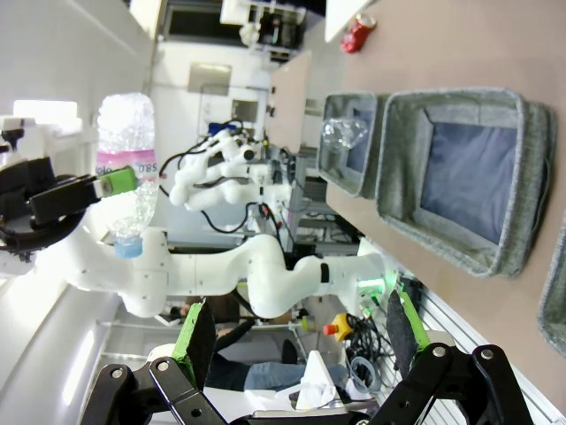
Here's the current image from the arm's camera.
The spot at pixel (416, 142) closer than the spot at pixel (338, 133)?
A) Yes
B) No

A

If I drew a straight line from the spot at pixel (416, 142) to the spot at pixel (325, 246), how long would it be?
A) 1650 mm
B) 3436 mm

A

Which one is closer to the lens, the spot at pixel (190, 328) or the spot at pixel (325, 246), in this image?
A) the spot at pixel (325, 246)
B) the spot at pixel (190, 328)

B

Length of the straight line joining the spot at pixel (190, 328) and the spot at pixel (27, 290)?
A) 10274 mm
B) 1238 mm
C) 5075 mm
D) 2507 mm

D

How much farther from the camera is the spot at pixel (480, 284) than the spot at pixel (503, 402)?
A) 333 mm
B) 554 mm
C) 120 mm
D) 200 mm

A

